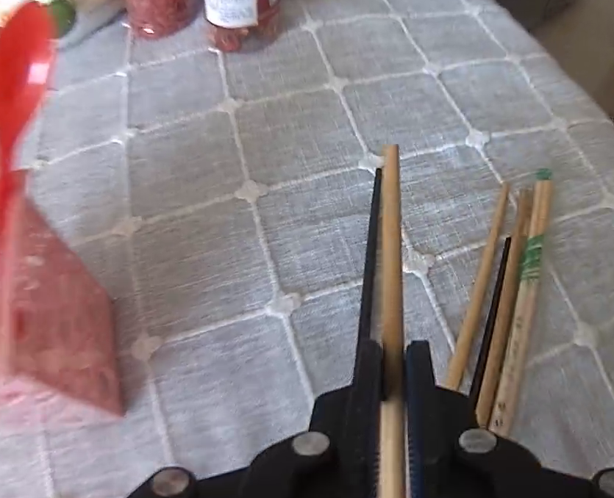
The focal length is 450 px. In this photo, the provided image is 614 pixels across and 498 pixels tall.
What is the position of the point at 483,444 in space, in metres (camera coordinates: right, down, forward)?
(0.030, 0.036, 0.072)

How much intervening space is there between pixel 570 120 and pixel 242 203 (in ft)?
0.766

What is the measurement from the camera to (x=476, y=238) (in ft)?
0.767

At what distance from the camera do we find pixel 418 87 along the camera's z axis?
289 millimetres

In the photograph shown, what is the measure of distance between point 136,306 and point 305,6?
0.868 feet

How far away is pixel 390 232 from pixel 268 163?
0.128 m

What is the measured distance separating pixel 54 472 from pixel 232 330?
4.81 inches

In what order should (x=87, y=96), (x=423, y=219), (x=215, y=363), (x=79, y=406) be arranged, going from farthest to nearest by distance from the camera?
(x=87, y=96) → (x=423, y=219) → (x=215, y=363) → (x=79, y=406)

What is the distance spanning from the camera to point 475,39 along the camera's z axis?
12.41 inches

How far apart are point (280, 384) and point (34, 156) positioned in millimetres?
226

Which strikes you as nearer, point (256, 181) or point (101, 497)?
point (101, 497)

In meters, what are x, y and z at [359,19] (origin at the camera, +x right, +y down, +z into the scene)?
(0.035, -0.182, 0.325)

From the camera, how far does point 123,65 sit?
30.7 centimetres

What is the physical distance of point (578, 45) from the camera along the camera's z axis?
80.4 centimetres

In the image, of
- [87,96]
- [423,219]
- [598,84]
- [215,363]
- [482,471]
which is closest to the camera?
[482,471]

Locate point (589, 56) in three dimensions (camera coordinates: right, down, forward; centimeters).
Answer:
(60.3, -43.1, 78.7)

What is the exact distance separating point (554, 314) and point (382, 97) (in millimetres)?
175

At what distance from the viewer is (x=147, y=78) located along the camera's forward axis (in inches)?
11.76

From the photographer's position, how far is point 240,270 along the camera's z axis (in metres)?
0.229

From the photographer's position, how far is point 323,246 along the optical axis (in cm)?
23.5

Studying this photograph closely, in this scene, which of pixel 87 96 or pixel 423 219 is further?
pixel 87 96

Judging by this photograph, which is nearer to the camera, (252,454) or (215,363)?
(252,454)

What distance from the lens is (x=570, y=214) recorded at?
0.239m
